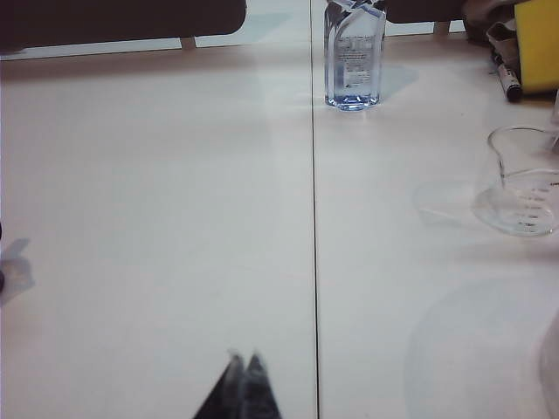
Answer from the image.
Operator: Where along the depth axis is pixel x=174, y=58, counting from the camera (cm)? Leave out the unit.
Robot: 62.5
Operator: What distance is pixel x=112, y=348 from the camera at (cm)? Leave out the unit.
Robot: 22.9
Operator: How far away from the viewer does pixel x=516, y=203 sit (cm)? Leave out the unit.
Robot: 29.2
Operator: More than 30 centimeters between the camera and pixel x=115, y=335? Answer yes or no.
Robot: no
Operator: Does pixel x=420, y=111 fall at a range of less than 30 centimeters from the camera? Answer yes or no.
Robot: no
